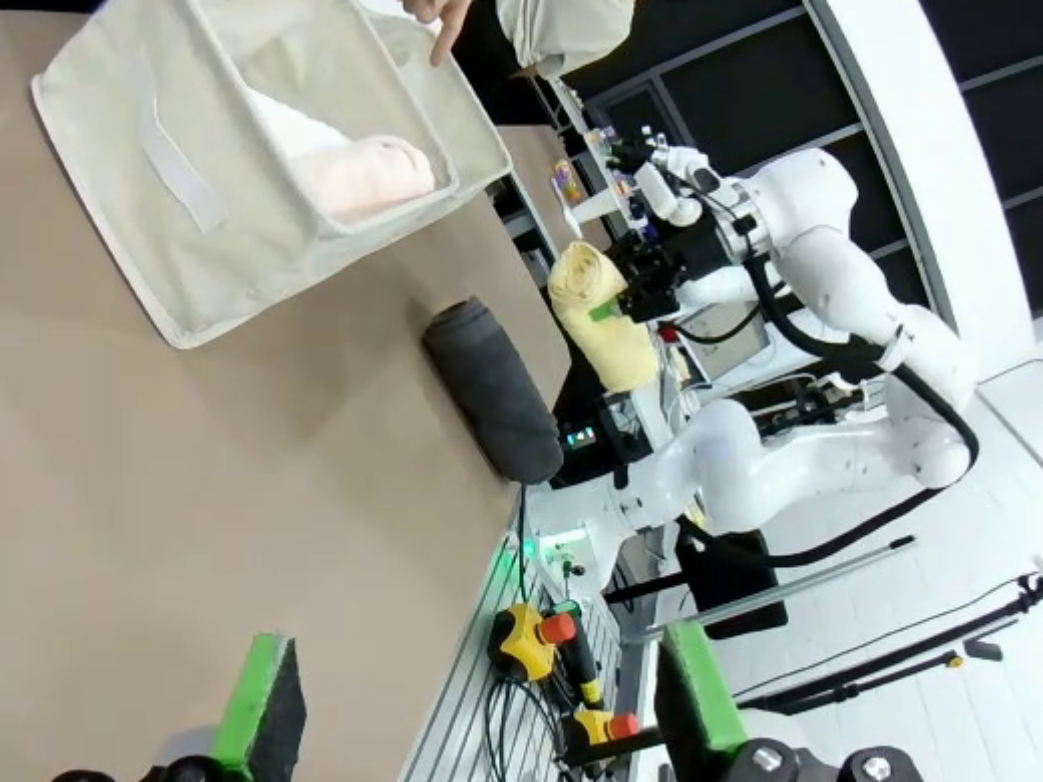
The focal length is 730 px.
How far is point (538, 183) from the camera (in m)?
2.143
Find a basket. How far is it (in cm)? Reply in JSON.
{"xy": [173, 163], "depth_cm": 36.3}
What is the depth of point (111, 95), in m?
0.356
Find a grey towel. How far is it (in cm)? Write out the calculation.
Pixel: (496, 387)
Opposite edges: (445, 308), (545, 480)
Apparent span = √((545 − 445)² + (480 − 308)²) = 199 px
True span ≈ 20.9 cm
Depth = focal length × true span ÷ apparent span = 730 × 20.9 ÷ 199 = 76.7 cm
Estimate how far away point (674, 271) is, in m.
0.771
